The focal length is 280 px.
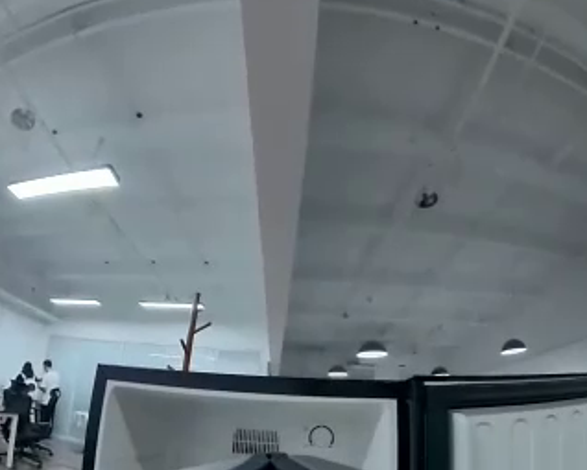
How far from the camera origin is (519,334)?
540.2 cm

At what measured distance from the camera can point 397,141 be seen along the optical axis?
2.778 metres

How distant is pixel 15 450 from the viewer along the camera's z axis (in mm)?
1727

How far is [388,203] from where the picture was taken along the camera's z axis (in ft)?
11.452

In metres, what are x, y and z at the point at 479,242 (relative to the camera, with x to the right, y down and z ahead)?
(2.786, -0.029, 3.956)

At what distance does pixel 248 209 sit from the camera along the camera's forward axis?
3.754m

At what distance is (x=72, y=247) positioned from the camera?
4203 mm

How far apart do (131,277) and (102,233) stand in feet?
5.176

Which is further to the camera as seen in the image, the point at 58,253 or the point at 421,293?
the point at 421,293

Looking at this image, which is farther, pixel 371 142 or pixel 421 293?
pixel 421 293

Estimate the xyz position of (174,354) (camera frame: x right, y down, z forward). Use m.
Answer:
(-2.218, 2.136, 4.518)

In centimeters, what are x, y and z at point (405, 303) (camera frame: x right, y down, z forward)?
(233.4, 131.4, 552.3)

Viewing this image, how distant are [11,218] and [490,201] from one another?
268.14 inches

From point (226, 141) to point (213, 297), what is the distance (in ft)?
12.695

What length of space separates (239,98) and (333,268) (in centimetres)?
311.9

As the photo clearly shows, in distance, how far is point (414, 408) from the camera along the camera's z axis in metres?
0.236

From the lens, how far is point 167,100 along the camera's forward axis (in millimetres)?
2435

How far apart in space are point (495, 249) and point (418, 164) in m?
2.303

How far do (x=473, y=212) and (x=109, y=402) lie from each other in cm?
414.1

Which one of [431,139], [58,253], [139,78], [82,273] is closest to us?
[139,78]

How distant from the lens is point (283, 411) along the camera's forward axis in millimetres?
428

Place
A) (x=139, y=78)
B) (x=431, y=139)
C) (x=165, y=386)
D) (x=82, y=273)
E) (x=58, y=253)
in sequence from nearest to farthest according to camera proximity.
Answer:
(x=165, y=386), (x=139, y=78), (x=431, y=139), (x=58, y=253), (x=82, y=273)

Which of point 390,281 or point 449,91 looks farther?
point 390,281
